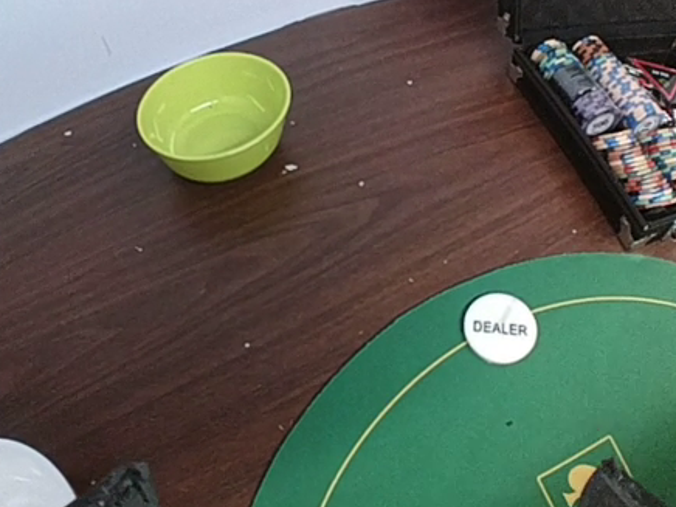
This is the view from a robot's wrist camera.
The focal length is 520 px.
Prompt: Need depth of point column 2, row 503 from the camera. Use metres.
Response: roughly 0.240 m

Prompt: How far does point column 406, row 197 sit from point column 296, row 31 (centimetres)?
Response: roughly 22.8 cm

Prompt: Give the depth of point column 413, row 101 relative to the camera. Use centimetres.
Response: roughly 42.4 cm

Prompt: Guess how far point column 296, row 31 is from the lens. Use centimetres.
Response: roughly 48.2 cm

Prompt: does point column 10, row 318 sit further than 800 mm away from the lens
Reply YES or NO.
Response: NO

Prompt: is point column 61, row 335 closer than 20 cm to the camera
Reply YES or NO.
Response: NO

